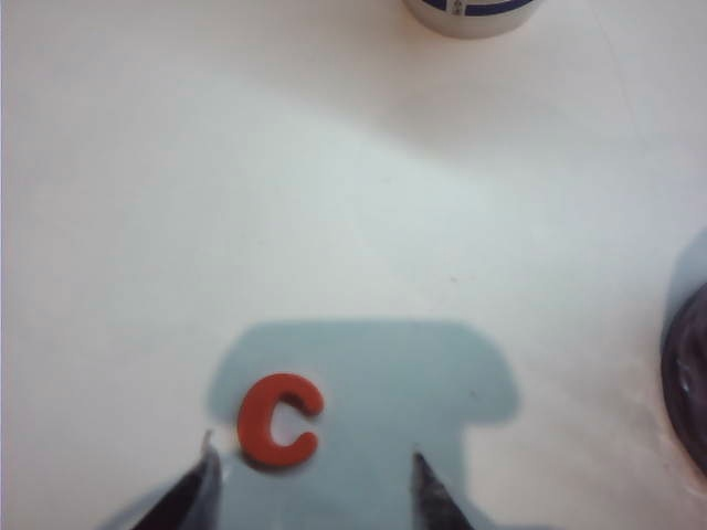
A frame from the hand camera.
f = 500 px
end effector tip to the dark textured holder at pixel (x=690, y=381) distance ... 9.6 centimetres.
